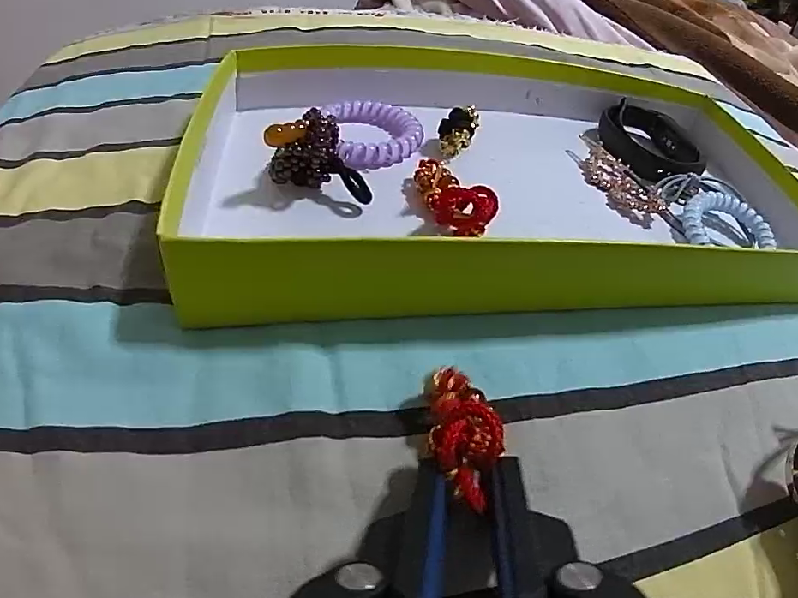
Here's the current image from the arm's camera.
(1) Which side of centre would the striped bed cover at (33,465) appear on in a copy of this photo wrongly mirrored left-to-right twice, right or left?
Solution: left
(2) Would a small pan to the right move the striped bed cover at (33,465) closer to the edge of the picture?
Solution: yes
